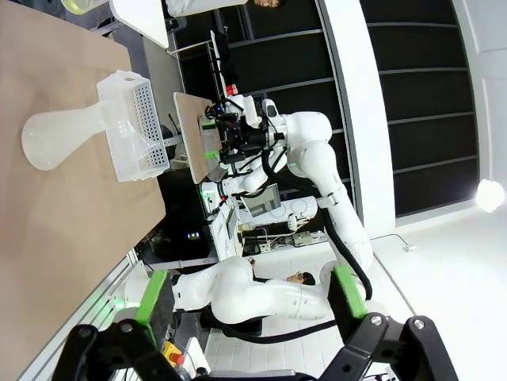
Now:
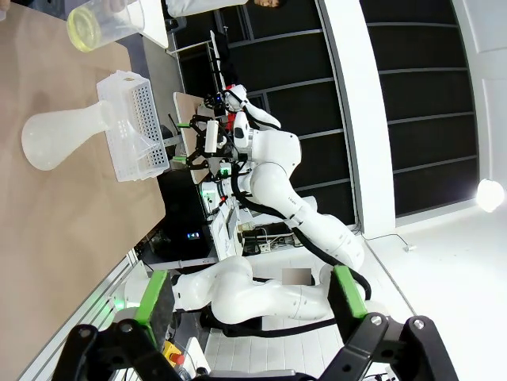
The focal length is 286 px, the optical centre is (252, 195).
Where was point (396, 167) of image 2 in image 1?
[396, 166]
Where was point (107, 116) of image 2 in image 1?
[107, 116]
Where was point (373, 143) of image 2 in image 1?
[373, 143]
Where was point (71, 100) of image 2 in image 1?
[71, 100]
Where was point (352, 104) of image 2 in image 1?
[352, 104]
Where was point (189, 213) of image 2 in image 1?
[189, 212]
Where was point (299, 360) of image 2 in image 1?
[299, 360]
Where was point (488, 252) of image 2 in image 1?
[488, 252]
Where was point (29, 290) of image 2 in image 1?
[29, 290]
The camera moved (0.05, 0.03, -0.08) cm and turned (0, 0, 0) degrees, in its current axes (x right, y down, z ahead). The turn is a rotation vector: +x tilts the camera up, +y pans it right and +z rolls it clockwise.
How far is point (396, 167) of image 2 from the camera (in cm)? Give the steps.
Match in image 1: (396, 166)
Lens distortion: too large to triangulate
Depth by eye ≈ 452.2 cm
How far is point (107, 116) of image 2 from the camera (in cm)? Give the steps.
Match in image 1: (107, 116)
Lens distortion: too large to triangulate
Depth by eye ≈ 38.7 cm
